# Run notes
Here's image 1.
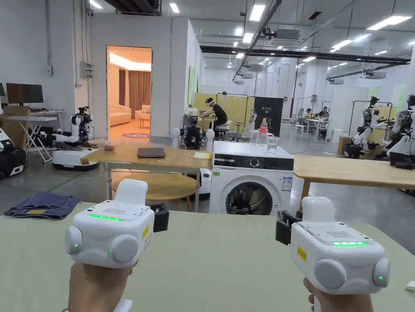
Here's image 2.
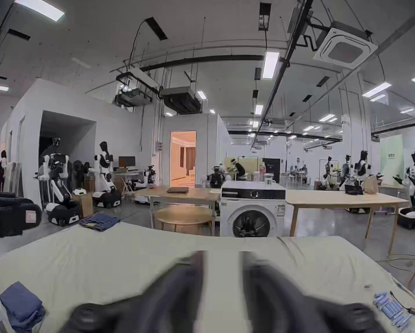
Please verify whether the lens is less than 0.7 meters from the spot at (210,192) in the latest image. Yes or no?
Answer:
no
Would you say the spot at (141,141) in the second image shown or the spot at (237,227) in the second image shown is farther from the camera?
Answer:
The farther one is the spot at (141,141) in the second image shown.
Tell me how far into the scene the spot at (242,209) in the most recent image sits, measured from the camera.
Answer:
Somewhere near 1.37 meters.
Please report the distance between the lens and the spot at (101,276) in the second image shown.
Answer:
0.50 meters, roughly.
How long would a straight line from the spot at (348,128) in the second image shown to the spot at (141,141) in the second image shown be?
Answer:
About 7.76 meters apart.
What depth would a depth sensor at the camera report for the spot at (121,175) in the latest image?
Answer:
It's roughly 4.62 meters from the lens.
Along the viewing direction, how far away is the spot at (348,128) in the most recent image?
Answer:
4.46 meters.
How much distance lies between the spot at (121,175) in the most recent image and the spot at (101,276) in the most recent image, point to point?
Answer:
About 4.67 meters.
